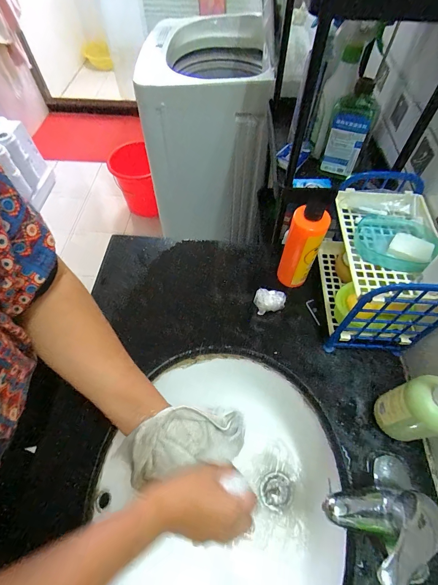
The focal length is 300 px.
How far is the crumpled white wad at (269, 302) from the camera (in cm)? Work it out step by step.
Edges: (253, 301), (285, 301)
Physical size ~ 6.1 cm
Size in pixels = 285 - 253 = 32 px
Distance from the camera = focal length * physical size / size in pixels = 300 * 6.1 / 32 = 57.2 cm
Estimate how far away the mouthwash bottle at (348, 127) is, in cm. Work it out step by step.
Edges: (364, 77), (336, 175)
Physical size ~ 18.3 cm
Size in pixels = sqrt((364 - 336)**2 + (175 - 77)**2) = 102 px
Distance from the camera = focal length * physical size / size in pixels = 300 * 18.3 / 102 = 53.8 cm
